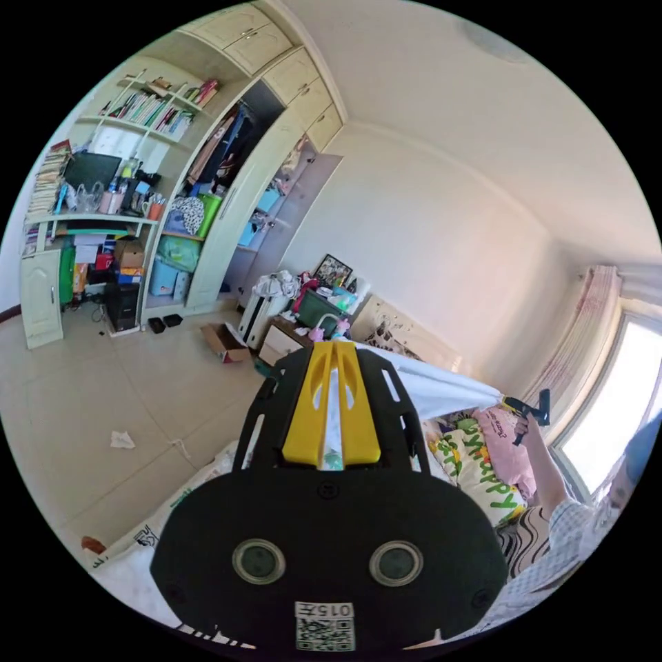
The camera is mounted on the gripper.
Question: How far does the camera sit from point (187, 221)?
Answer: 106.6 cm

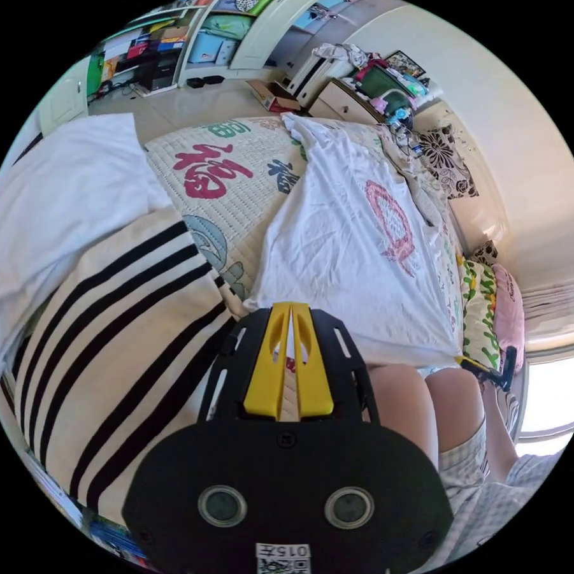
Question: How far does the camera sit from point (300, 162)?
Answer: 30.4 cm

